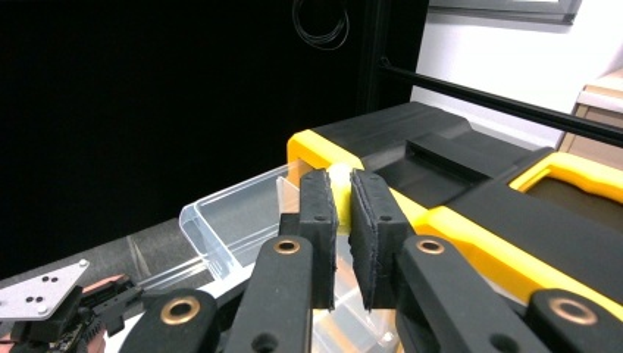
Of the point at x=206, y=177 and the pulled-out drawer at pixel x=234, y=214, the camera is farther from the point at x=206, y=177.
Taking depth into account, the point at x=443, y=100 and the pulled-out drawer at pixel x=234, y=214 are 4.9 ft apart.
The camera's distance to the point at x=384, y=52 comes out to 4.6 ft.
In the comparison between the point at x=443, y=100 and the point at x=31, y=168, the closer to the camera is the point at x=31, y=168.
Measured from the camera, the point at x=322, y=22 is 4.4 ft away.
The range from the camera to the point at x=307, y=159 is 0.8 ft.
In camera coordinates, the point at x=584, y=71 has a depth of 3.7 ft.
